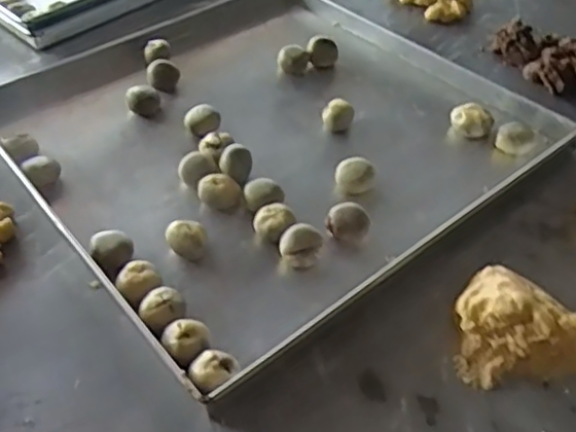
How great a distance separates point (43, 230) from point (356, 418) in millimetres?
358

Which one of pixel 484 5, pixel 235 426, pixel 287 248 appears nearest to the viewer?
pixel 235 426

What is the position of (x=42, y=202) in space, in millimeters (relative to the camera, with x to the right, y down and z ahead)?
(-244, -14, 644)

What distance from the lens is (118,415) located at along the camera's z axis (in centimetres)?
51.6

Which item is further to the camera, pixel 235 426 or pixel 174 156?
pixel 174 156

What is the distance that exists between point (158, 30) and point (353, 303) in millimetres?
513

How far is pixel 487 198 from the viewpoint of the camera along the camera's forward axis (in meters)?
0.652

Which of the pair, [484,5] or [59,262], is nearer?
[59,262]

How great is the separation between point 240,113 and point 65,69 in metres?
0.249

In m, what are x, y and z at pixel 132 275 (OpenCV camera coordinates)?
(-0.138, 0.052, 0.583)

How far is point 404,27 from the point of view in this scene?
0.955 metres

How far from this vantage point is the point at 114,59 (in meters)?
0.844

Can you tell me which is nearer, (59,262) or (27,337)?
(27,337)

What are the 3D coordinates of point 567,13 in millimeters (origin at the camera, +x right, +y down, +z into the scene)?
(420, -305, 989)

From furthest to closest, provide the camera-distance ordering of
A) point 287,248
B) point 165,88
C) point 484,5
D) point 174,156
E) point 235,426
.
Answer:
point 484,5, point 165,88, point 174,156, point 287,248, point 235,426

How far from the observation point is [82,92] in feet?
2.709

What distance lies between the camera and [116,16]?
93.0 centimetres

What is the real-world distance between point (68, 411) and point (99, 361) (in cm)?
4.4

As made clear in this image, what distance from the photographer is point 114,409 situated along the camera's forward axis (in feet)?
1.701

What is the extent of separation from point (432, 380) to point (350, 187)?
0.223 metres

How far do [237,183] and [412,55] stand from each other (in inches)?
12.21

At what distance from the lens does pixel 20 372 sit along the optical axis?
1.750 feet

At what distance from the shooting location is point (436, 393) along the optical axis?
0.534 m
